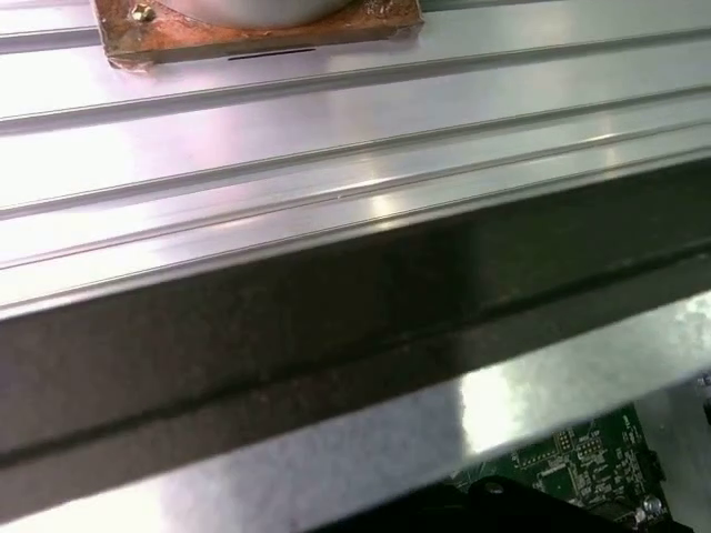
[request] Can you measure the slatted table @ x=334, y=146 to the surface at x=226, y=217? Report lengths in millimeters. A rough figure will do.
[reply] Roughly 64 millimeters.
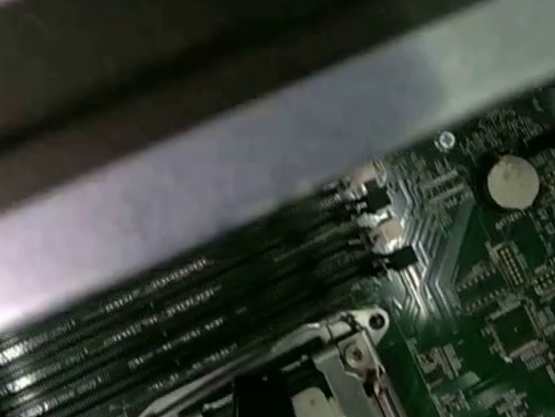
[request] Can you measure the surface at x=502, y=256 to the case wall @ x=210, y=39? Report lengths in millimeters. A rough figure will do.
[reply] Roughly 190 millimeters.
